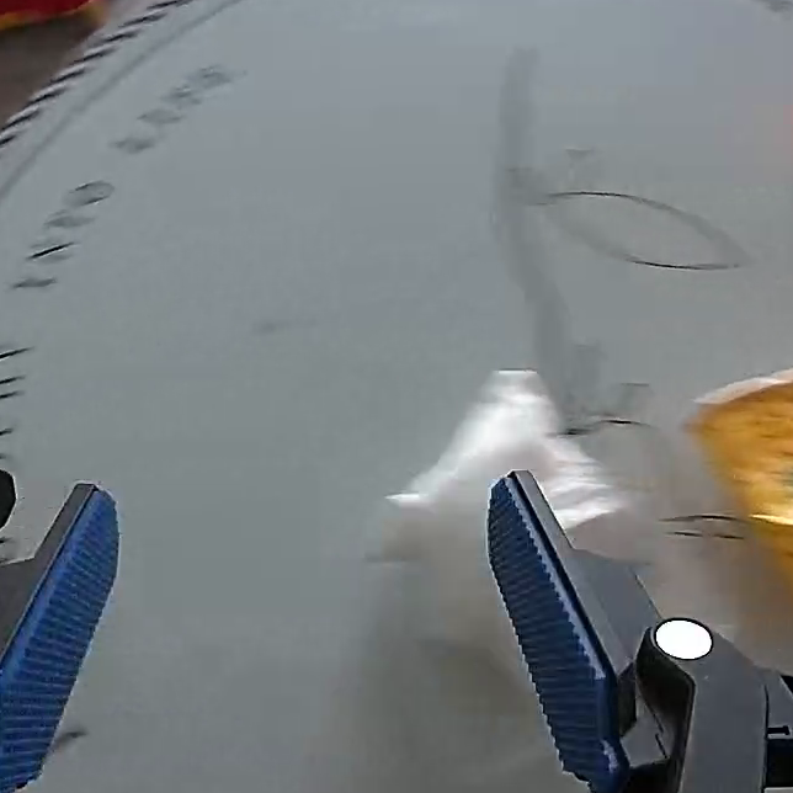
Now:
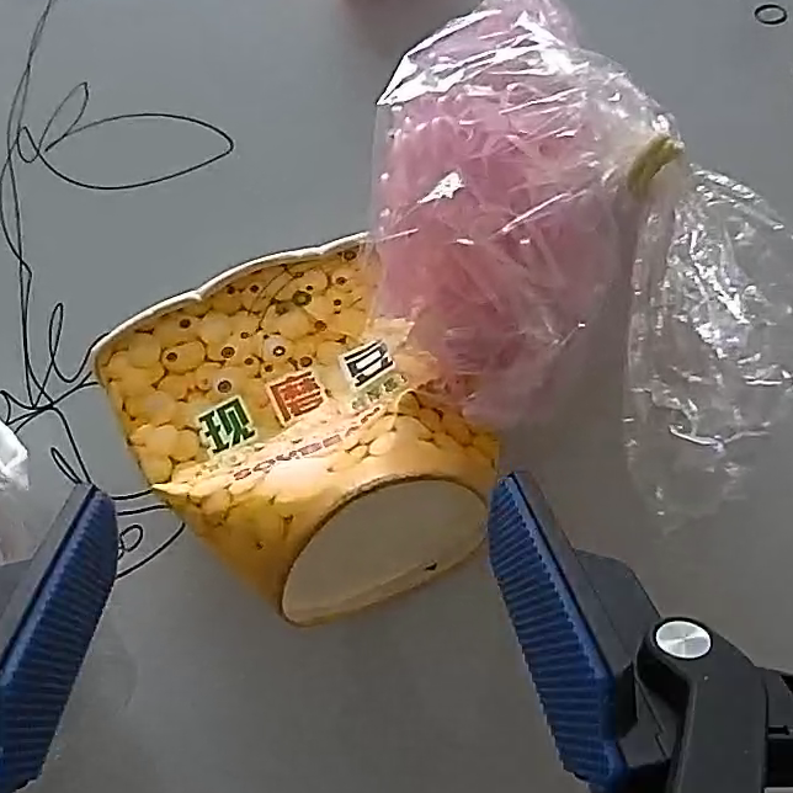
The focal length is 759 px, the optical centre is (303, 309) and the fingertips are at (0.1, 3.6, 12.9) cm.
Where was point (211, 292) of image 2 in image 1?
[787, 383]
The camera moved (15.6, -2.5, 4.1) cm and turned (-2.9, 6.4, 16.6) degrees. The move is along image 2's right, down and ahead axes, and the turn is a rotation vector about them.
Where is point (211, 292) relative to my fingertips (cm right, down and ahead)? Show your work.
In image 1: (787, 383)
Lens distortion: too large to triangulate
Depth by eye ~ 18.8 cm
Right of the camera = (x - centre x) * depth / focal length = (211 - 303) * 18.8 / 759 = -2.3 cm
Down from the camera = (y - centre y) * depth / focal length = (292 - 309) * 18.8 / 759 = -0.4 cm
From the fingertips = (right, down, depth) - fingertips = (-2.3, -0.4, 18.8) - (0.1, 3.6, 12.9) = (-2.4, -4.0, 5.9) cm
Between the fingers? no
